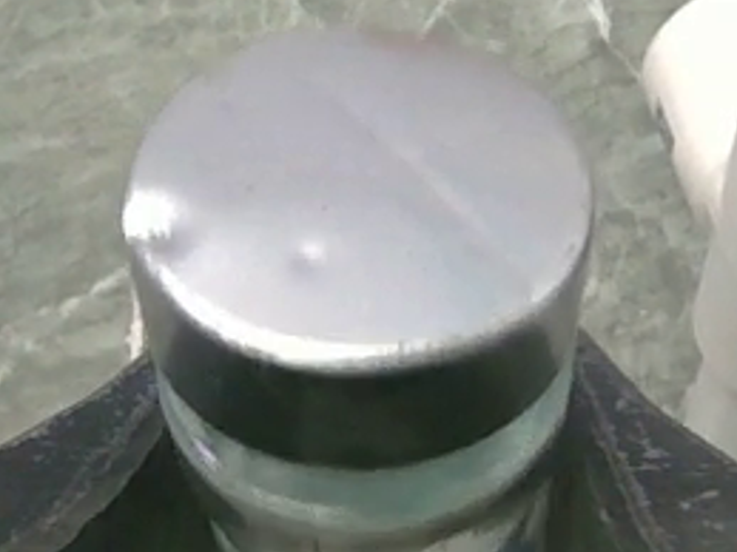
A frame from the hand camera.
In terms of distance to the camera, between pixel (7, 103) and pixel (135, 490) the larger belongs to pixel (7, 103).
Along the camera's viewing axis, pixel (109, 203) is 15.8 in out.
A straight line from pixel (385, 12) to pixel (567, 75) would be 2.9 in long.
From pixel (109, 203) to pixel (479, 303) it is 12.8 in.
